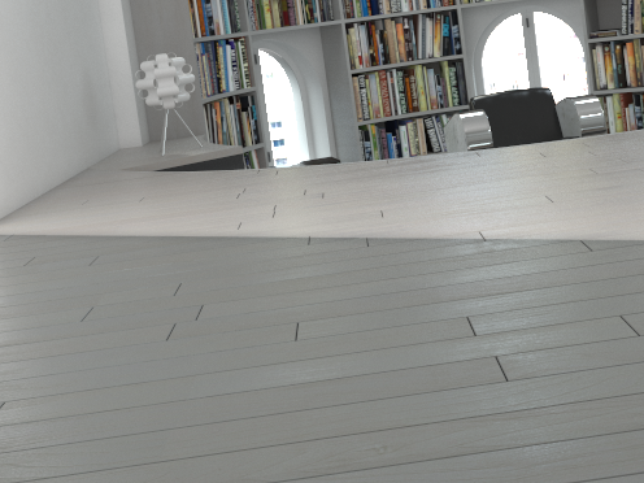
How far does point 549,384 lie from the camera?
1718 mm

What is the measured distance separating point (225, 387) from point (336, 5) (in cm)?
677

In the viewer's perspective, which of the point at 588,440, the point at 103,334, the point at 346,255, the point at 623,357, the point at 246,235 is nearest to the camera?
the point at 588,440

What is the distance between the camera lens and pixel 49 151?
5.24 meters

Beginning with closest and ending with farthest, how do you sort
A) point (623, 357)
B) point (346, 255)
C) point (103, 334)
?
point (623, 357) < point (103, 334) < point (346, 255)

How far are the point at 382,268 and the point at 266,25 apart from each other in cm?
568

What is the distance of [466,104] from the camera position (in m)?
8.78

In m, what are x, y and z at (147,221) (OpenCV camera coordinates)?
(-0.57, -0.07, 3.86)

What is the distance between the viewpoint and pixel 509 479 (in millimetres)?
1412

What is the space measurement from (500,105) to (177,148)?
2002 millimetres

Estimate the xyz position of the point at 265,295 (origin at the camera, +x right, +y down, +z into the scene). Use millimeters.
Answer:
(-122, 115, 2556)

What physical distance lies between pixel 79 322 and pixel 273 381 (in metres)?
0.76

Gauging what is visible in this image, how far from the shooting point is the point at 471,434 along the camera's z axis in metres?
1.57

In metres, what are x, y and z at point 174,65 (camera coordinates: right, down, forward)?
(-0.77, -0.92, 5.99)

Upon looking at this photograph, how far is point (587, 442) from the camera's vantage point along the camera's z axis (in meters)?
1.49

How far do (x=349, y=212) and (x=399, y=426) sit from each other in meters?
1.87

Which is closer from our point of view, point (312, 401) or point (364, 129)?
point (312, 401)

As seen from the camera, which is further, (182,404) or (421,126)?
(421,126)

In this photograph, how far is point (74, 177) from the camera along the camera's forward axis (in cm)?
557

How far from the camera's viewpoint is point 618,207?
2.97 m

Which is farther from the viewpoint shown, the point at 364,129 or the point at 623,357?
the point at 364,129

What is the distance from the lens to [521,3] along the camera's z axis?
8872mm

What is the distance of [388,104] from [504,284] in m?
6.43
